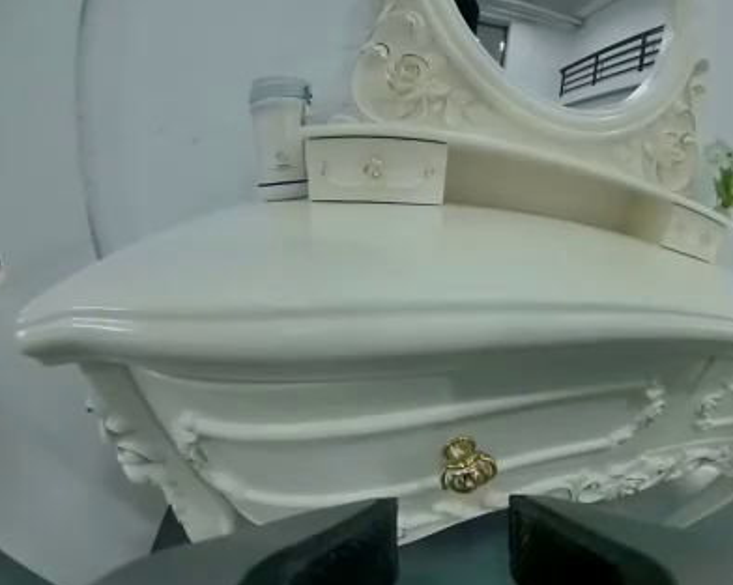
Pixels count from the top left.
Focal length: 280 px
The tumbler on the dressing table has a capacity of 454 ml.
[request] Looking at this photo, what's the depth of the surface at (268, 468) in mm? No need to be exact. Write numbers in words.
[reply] One hundred thirty-five millimetres
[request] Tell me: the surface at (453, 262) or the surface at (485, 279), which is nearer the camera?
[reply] The surface at (485, 279)
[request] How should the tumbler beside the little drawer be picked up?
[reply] Grip it gently around the middle and keep it upright in case there is liquid inside.
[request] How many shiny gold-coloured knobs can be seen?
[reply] Just one
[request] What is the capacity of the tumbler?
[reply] The tumbler has a capacity of 454 ml.
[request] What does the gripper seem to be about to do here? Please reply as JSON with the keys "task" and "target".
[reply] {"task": "open the drawer", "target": "gold-coloured knob"}
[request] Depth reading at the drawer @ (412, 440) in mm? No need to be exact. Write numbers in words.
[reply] One hundred twenty-six millimetres
